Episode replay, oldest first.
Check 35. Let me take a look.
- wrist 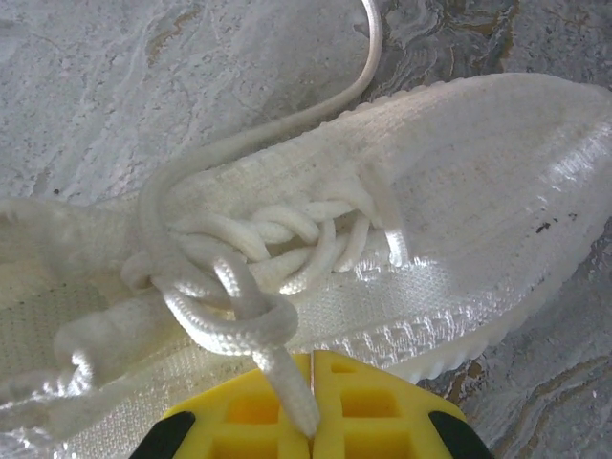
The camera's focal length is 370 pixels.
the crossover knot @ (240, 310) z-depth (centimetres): 7.0
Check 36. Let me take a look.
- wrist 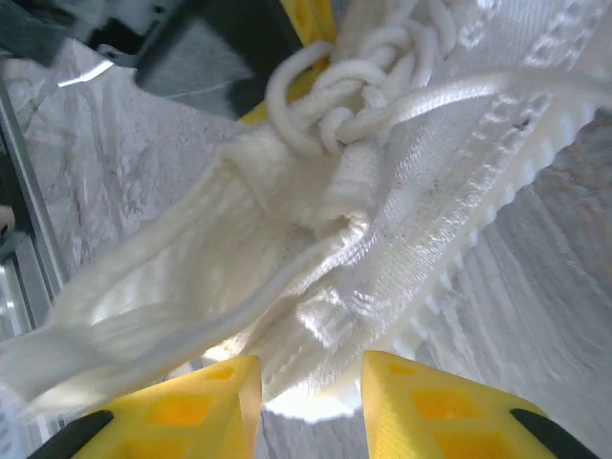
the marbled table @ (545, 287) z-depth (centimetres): 12.3
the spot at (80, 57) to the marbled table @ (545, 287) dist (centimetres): 32.0
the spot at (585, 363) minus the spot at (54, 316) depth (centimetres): 3.5
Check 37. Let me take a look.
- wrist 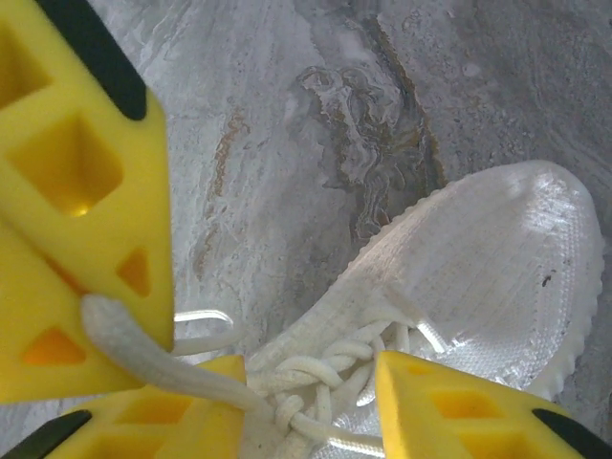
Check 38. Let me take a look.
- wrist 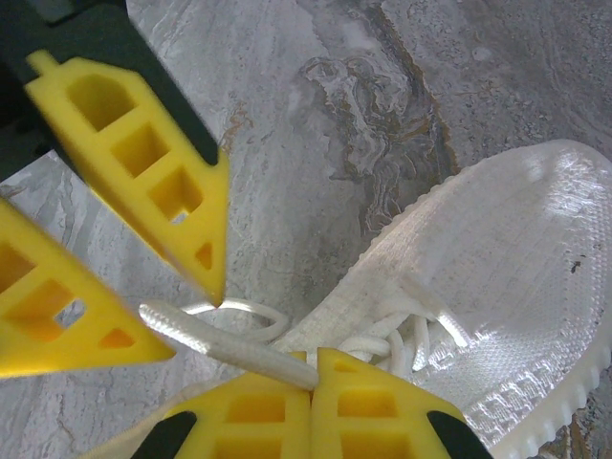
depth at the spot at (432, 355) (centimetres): 12.3
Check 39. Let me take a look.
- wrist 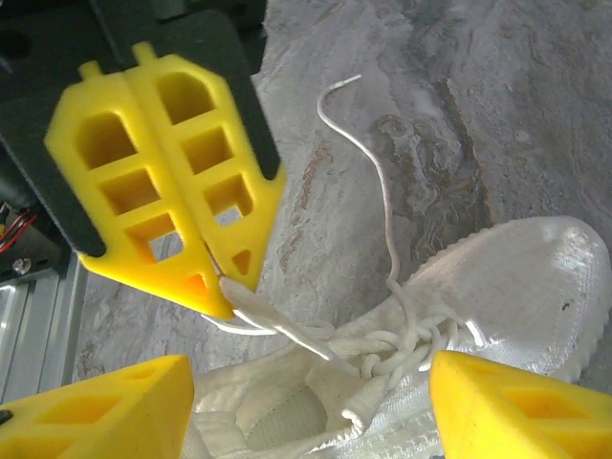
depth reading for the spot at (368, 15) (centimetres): 40.1
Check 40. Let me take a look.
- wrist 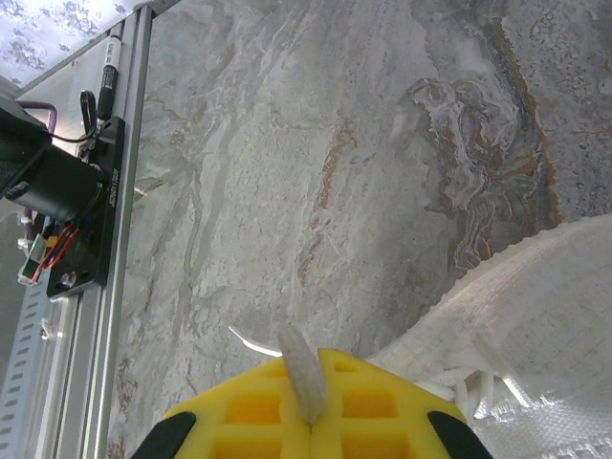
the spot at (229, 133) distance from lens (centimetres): 33.0
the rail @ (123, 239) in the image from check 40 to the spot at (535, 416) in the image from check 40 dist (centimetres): 33.2
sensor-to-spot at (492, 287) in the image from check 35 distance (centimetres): 11.0
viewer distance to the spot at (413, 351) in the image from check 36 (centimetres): 14.0
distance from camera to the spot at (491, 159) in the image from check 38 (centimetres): 15.4
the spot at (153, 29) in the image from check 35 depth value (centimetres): 15.9
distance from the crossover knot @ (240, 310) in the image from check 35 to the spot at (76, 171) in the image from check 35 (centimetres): 11.5
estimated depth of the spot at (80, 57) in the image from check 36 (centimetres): 27.0
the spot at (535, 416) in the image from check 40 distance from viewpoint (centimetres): 13.7
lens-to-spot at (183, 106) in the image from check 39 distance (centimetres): 8.8
